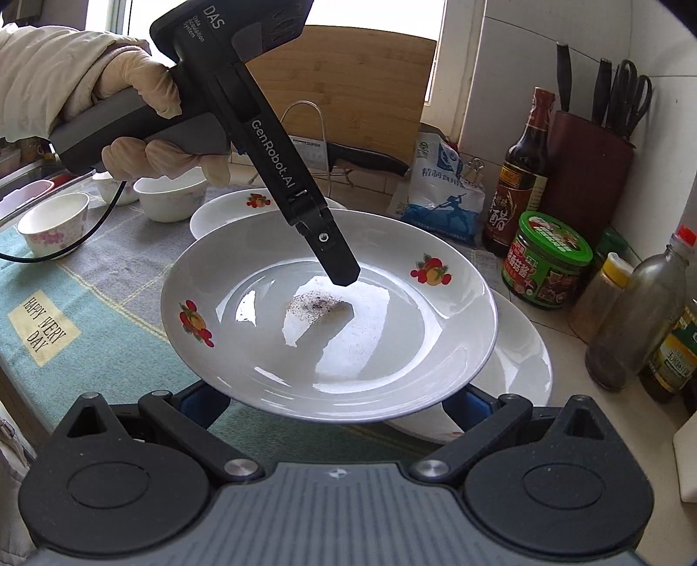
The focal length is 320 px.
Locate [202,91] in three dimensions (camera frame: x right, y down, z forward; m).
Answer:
(-0.075, -0.115, 0.143)

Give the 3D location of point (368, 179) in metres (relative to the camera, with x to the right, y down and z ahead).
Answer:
(0.056, -0.211, 0.547)

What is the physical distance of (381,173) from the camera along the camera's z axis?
1.511 feet

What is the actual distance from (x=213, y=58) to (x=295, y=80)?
1.359 ft

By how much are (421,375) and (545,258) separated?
260 mm

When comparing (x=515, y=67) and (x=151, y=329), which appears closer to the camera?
(x=151, y=329)

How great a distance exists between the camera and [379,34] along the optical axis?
39.2cm

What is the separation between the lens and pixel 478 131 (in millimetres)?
436

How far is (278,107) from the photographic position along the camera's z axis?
467mm

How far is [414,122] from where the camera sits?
42.9cm

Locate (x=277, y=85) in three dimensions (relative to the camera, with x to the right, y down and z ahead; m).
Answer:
(-0.100, -0.357, 0.456)

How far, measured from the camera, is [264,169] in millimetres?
132

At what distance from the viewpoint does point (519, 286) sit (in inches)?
13.18

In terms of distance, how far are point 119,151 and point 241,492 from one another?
19.2 centimetres

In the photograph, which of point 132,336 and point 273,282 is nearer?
point 273,282

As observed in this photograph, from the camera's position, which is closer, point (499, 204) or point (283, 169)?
point (283, 169)

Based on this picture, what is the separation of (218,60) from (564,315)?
16.27 inches

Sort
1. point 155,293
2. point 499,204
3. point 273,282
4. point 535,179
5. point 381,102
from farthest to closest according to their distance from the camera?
point 381,102
point 499,204
point 535,179
point 155,293
point 273,282

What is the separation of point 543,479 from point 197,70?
7.67 inches

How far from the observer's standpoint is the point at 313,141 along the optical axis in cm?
46.0

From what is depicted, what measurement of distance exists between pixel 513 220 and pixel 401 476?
420 millimetres

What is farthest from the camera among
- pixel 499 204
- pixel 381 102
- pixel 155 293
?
pixel 381 102

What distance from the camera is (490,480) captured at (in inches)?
1.90
